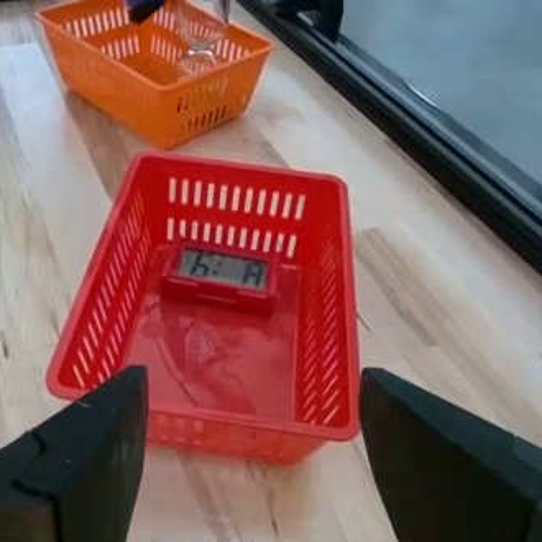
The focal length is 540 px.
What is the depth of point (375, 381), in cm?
9.9
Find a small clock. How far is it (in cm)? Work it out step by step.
Position in the image: (224, 276)
Endpoints: (165, 267), (275, 285)
Size in pixels = √((275 - 165)² + (285 - 267)²) = 111 px
Physical size ≈ 6.0 cm
Distance = focal length · physical size / size in pixels = 540 · 6.0 / 111 = 29.2 cm
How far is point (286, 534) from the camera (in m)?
0.21
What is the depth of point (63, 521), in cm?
6.1
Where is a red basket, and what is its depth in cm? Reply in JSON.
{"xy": [253, 372], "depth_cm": 26.4}
